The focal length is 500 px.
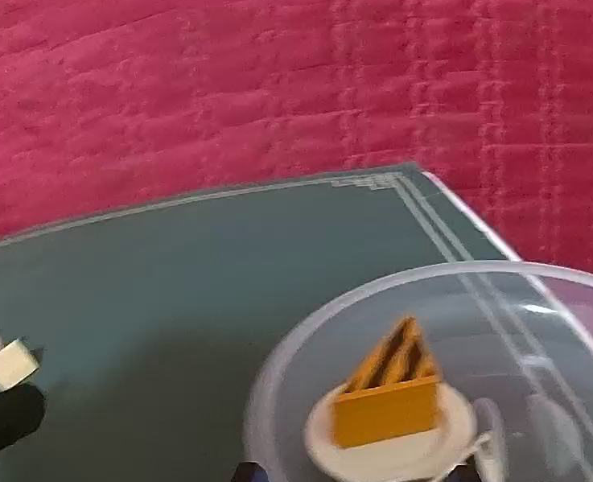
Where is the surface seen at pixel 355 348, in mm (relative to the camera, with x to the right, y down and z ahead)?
(30, 55, 251)

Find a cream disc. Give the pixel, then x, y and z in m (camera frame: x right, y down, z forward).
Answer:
[393, 454], at (0.036, 0.080, 0.174)

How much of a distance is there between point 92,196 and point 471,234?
0.538 meters

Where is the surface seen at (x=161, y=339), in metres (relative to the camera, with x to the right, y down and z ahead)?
(-0.092, 0.064, 0.324)

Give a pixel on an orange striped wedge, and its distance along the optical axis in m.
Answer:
(393, 401), 0.171 m

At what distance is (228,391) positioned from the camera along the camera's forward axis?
26.1cm

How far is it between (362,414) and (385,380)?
0.60 inches

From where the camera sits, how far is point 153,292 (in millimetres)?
394

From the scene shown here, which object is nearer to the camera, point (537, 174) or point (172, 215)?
point (172, 215)

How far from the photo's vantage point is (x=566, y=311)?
26.1 centimetres

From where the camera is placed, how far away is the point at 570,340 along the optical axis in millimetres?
254

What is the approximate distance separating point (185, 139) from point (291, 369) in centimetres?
53.2

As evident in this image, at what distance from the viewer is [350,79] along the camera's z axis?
66.4 cm

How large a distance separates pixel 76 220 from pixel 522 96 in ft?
2.173

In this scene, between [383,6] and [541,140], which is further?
[541,140]

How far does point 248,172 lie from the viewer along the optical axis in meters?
0.701

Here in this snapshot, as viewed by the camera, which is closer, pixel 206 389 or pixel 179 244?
pixel 206 389

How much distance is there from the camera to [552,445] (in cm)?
18.3

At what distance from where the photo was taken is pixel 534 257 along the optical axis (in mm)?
738
